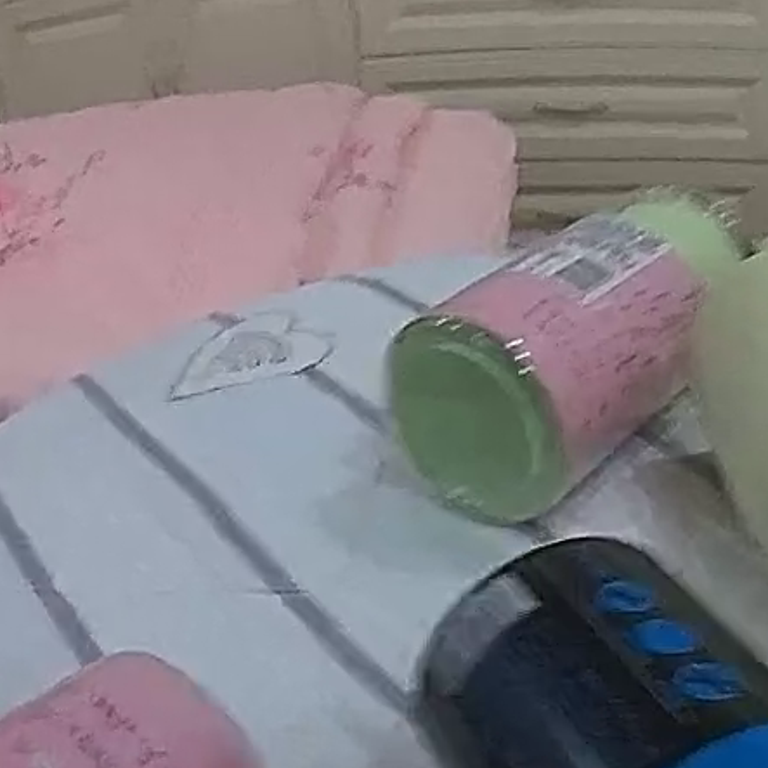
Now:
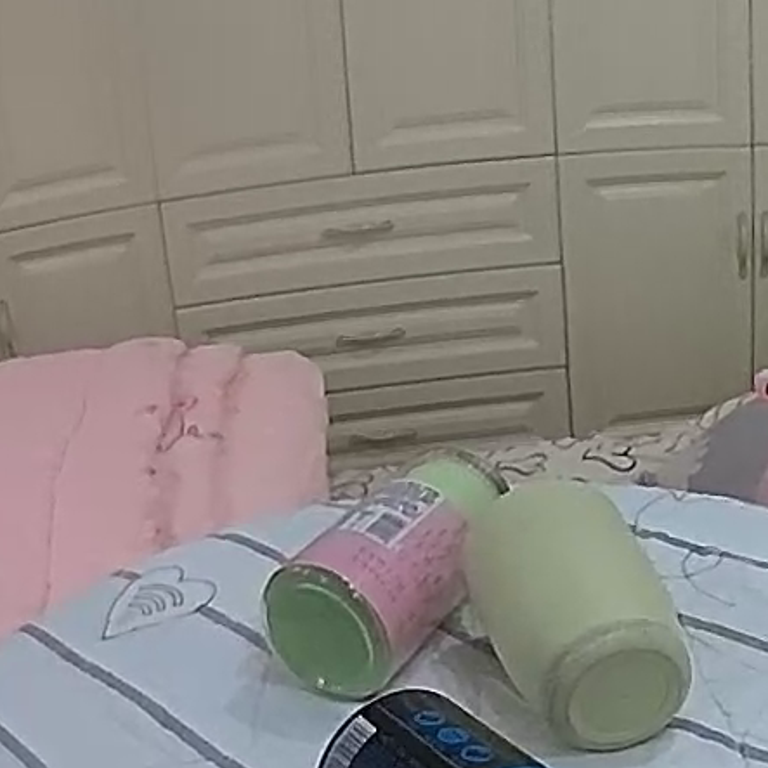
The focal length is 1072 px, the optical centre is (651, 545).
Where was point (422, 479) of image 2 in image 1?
[640, 220]
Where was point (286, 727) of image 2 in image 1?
[395, 554]
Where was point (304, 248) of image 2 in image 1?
[506, 8]
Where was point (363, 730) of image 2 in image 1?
[510, 602]
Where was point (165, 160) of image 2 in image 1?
out of view
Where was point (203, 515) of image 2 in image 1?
[353, 267]
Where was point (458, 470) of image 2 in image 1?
[690, 216]
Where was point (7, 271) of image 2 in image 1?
[179, 11]
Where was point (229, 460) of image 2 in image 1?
[397, 214]
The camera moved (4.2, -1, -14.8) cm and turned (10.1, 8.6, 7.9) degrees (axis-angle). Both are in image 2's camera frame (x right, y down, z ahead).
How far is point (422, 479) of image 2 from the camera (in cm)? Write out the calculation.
In image 1: (640, 220)
Lens distortion: too large to triangulate
Depth by eye: about 49.7 cm
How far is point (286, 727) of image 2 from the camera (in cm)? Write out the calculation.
In image 1: (395, 554)
Lens distortion: too large to triangulate
Depth by eye: about 43.4 cm
